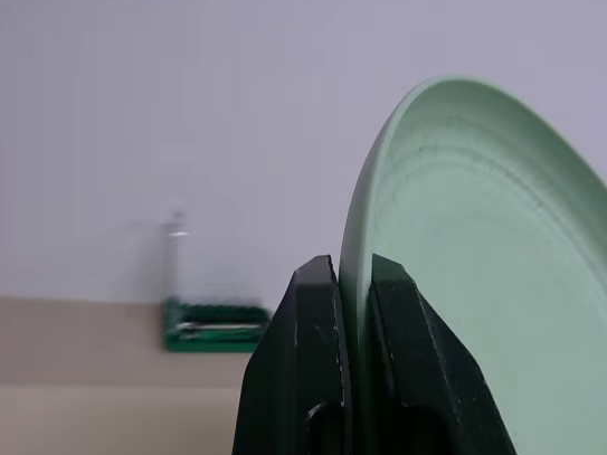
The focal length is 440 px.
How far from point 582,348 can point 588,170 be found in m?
0.08

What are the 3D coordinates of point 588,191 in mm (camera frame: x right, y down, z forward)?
(130, -16, 200)

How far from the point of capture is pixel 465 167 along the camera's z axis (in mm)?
165

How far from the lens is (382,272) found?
78 millimetres

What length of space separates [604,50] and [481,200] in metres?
0.80

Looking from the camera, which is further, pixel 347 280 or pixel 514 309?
pixel 514 309

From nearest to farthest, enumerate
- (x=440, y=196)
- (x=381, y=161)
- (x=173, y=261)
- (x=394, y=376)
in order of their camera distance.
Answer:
(x=394, y=376) → (x=381, y=161) → (x=440, y=196) → (x=173, y=261)

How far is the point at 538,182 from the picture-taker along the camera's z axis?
0.19 metres

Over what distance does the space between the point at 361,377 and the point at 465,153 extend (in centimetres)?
12.0

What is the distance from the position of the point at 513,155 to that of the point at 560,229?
0.04 meters

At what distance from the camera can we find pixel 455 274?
149 millimetres

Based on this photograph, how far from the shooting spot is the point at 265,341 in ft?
0.23

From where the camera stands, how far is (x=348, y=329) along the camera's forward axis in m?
0.08

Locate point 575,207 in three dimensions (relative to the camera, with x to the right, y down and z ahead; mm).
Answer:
(124, -9, 200)

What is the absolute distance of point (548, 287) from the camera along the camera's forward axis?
18.2cm

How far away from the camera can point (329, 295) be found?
0.240 feet

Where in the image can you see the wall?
(114,95)

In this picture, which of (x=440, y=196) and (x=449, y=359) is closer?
(x=449, y=359)
